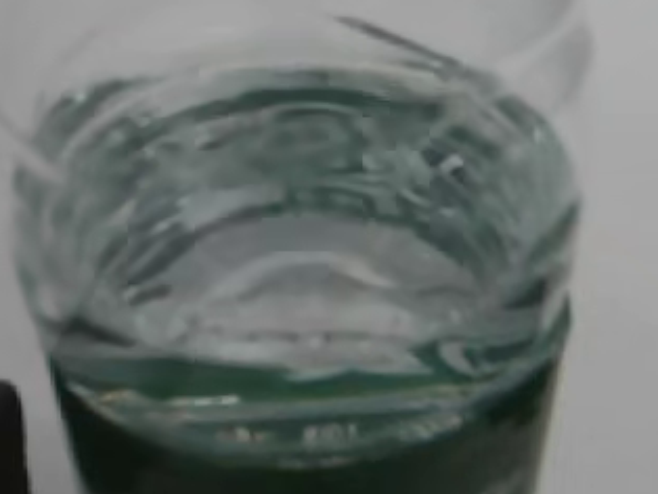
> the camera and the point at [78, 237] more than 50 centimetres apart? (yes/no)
no
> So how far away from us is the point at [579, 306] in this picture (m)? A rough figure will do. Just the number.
0.24
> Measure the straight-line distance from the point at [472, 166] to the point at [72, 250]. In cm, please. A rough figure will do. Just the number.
10
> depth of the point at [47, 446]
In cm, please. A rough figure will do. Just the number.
21
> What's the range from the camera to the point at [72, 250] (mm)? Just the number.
247
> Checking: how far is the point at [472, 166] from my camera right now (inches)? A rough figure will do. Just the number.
11
